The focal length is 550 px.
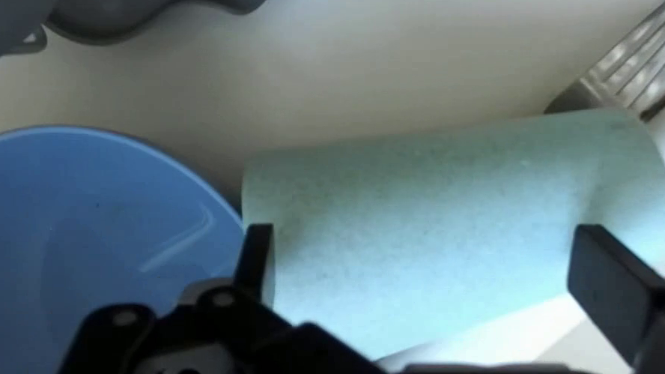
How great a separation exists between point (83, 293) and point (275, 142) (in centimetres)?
12.1

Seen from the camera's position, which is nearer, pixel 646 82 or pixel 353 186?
pixel 353 186

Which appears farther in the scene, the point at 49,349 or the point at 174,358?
the point at 49,349

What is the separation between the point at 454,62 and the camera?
23.4 cm

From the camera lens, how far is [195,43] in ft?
0.813

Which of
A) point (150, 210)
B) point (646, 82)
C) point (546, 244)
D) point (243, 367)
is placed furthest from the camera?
point (150, 210)

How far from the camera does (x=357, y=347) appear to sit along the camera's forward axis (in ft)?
0.575

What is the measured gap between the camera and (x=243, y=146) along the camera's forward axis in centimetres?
25.2

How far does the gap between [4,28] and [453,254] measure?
13.9 centimetres

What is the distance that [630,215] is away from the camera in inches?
6.55

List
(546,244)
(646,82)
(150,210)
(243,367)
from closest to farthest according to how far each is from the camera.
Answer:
(243,367) < (546,244) < (646,82) < (150,210)

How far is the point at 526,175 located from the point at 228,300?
10.1cm

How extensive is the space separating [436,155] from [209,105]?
0.122 meters

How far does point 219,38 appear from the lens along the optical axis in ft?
0.807

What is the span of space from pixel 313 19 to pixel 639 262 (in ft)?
0.530

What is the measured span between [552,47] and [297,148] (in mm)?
119

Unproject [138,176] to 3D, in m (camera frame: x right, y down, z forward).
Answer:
(-0.087, -0.005, 0.242)

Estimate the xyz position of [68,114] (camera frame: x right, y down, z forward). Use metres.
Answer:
(-0.127, -0.035, 0.261)

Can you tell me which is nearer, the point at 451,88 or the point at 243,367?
the point at 243,367

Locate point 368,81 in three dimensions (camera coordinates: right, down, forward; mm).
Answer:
(15, -46, 240)

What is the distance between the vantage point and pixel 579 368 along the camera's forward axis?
252 mm

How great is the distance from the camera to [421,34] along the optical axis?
23.4cm

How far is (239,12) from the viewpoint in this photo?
232 mm
